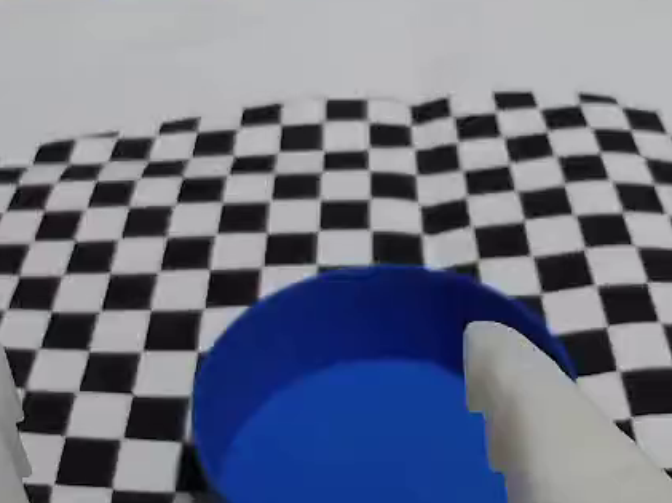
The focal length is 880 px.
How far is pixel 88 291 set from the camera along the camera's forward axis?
1.067 feet

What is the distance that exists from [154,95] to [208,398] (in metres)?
0.248

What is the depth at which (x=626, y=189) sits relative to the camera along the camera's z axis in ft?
1.139

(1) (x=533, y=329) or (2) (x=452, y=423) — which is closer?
(1) (x=533, y=329)

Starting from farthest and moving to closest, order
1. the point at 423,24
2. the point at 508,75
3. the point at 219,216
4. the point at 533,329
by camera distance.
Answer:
the point at 423,24
the point at 508,75
the point at 219,216
the point at 533,329

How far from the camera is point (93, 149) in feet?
1.338

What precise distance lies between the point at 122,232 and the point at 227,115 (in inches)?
3.80

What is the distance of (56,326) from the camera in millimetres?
311

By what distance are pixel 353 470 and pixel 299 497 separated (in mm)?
19

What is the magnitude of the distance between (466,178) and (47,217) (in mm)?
183

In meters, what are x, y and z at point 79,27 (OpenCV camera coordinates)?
(-0.166, -0.140, 0.521)

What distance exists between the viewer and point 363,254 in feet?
1.085

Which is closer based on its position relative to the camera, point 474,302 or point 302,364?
point 474,302

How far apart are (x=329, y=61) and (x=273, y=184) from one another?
0.113 m

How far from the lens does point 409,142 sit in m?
0.393

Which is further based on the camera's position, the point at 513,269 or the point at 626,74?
the point at 626,74

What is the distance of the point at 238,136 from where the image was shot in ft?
1.329

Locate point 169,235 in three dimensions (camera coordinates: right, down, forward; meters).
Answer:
(-0.067, -0.006, 0.347)

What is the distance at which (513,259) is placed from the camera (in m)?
0.322

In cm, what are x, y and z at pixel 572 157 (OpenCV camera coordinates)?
(10.1, -4.0, 36.6)

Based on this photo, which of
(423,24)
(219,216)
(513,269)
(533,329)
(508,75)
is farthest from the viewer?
(423,24)

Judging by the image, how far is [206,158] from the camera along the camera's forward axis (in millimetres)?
394

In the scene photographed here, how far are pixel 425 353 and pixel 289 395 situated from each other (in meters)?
0.046
